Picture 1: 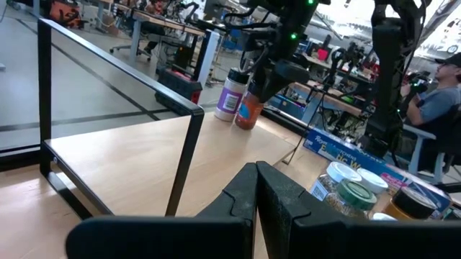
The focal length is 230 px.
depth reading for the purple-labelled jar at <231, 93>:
49cm
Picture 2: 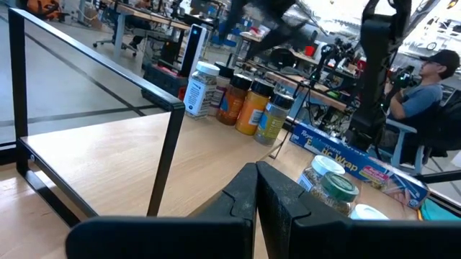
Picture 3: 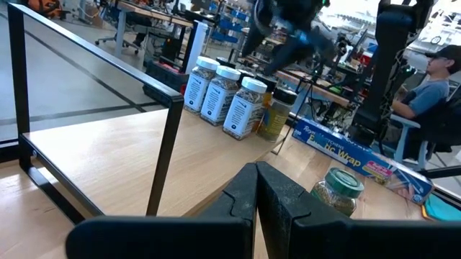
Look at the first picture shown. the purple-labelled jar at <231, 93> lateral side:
left
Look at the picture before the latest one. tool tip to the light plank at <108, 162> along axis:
14cm
